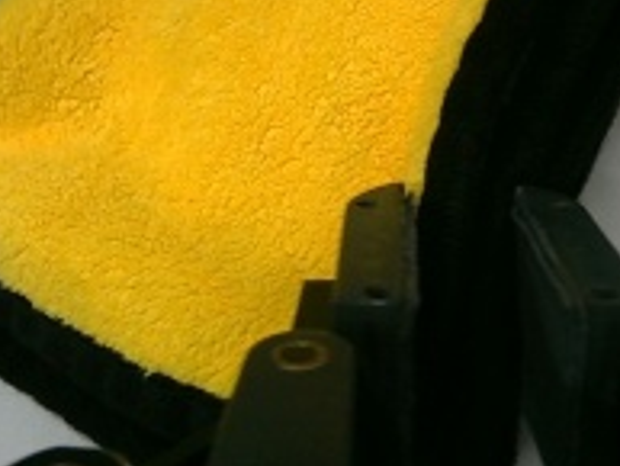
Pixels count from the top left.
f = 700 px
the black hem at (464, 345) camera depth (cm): 8.9
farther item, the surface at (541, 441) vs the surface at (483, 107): surface at (483, 107)
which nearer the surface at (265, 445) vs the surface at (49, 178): surface at (265, 445)
